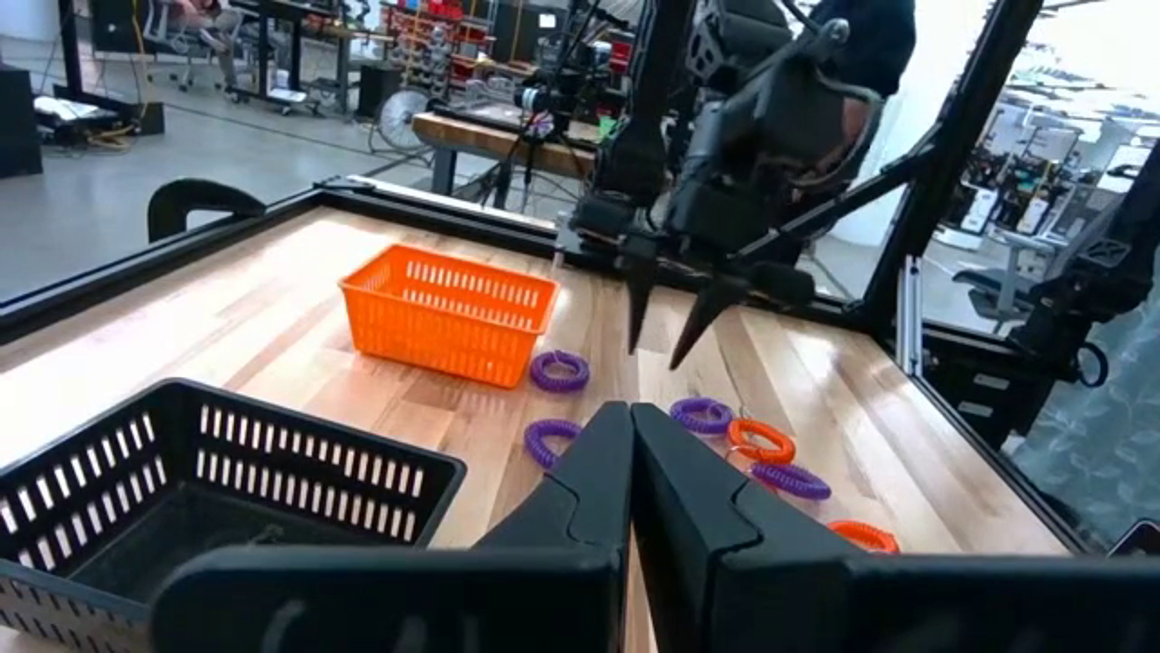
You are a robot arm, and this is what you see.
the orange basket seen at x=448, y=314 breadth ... 6 inches
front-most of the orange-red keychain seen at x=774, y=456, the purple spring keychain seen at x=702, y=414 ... The orange-red keychain
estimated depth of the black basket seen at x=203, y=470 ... 12 inches
